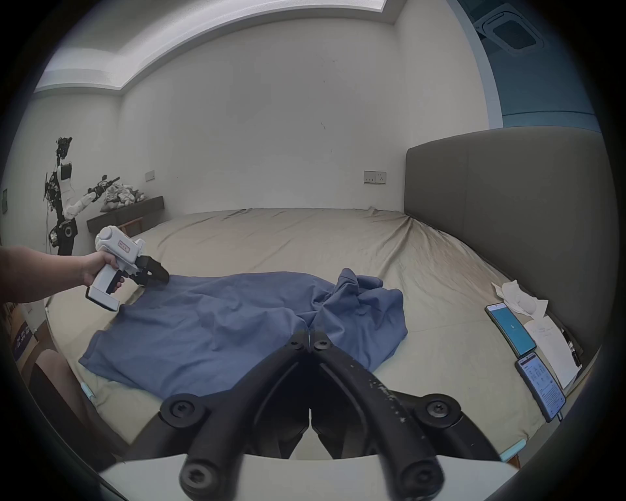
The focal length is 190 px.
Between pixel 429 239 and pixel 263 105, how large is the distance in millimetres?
1459

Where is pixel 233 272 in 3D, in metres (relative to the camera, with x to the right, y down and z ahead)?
(-0.228, 0.062, 0.499)

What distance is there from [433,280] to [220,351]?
1.707 ft

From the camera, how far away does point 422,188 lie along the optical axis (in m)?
0.987

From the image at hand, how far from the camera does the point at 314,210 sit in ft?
4.356

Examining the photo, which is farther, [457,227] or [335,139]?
[335,139]

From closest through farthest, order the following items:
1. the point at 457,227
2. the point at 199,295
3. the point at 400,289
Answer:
the point at 199,295 < the point at 400,289 < the point at 457,227

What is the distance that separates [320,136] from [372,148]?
1.319 feet

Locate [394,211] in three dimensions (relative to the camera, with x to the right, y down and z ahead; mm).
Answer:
(636, -313, 1347)

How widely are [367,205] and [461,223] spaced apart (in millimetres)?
810

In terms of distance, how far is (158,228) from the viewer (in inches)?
42.56

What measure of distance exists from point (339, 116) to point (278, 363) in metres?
1.502

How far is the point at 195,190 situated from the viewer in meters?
1.405

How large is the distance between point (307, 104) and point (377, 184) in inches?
32.06

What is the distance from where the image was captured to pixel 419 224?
0.966 meters

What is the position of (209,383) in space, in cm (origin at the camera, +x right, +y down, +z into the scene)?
(-14.2, 18.2, 18.4)

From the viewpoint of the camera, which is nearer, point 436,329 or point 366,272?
point 436,329

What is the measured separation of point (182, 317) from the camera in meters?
0.307

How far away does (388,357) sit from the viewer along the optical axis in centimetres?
23.9

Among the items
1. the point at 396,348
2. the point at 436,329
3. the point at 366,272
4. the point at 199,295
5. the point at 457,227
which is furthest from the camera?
the point at 457,227

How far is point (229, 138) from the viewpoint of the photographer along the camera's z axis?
4.012ft

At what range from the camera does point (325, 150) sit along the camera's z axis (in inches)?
48.87

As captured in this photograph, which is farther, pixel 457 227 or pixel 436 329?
pixel 457 227
